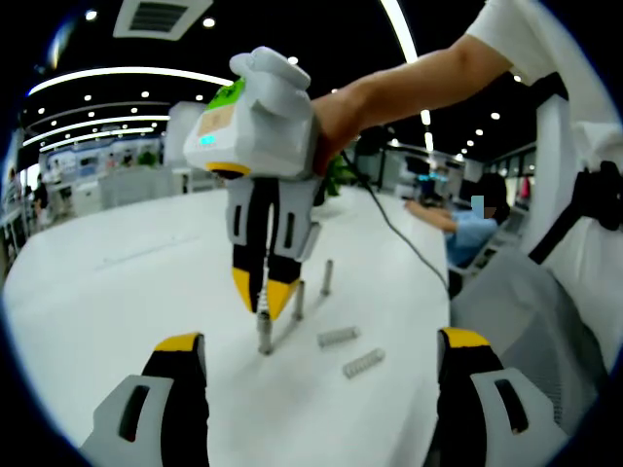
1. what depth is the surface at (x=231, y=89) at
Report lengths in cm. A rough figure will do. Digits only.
8
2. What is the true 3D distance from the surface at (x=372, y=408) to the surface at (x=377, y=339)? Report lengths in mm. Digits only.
104
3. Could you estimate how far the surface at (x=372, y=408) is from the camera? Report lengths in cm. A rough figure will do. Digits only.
15
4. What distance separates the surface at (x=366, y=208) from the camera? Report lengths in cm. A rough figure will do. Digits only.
106
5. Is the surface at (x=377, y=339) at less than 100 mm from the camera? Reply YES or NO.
NO.
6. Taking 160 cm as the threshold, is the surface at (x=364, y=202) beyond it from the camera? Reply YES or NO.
NO.
